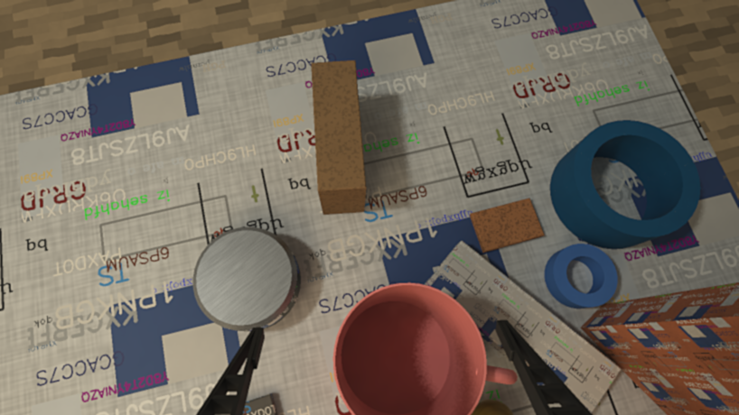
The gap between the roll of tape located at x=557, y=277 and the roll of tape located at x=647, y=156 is 0.008 m.
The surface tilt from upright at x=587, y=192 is 90°.
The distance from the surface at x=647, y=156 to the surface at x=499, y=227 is 0.147 m.
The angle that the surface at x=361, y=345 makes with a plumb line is 90°.
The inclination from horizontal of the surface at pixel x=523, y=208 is 0°.
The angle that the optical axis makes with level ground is 73°.
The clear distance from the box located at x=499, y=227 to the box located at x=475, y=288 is 0.010 m.
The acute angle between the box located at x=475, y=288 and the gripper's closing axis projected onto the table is 43°.
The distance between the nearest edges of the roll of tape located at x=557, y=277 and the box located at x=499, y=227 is 0.018 m.
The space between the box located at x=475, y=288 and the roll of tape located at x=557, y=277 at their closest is 0.019 m.
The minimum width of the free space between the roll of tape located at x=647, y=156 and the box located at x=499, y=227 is 0.021 m.
